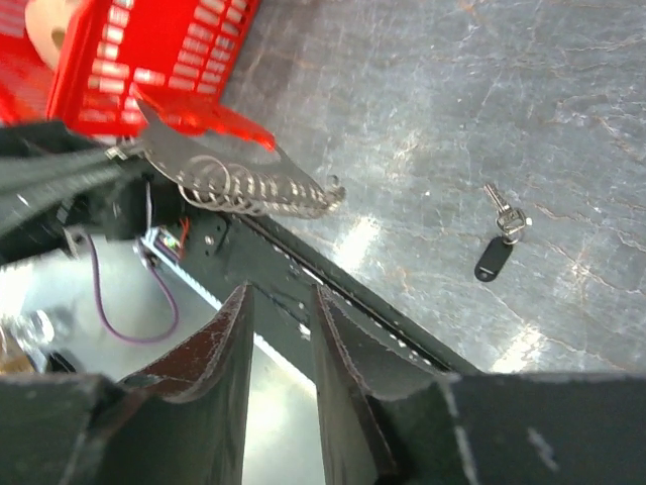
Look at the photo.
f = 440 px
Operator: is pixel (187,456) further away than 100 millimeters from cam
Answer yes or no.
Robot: No.
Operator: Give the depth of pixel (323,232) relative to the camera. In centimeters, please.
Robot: 52.2
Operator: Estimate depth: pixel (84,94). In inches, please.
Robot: 14.8
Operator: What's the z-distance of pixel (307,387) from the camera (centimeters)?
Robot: 54.4
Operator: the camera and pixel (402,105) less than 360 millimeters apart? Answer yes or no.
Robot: No.
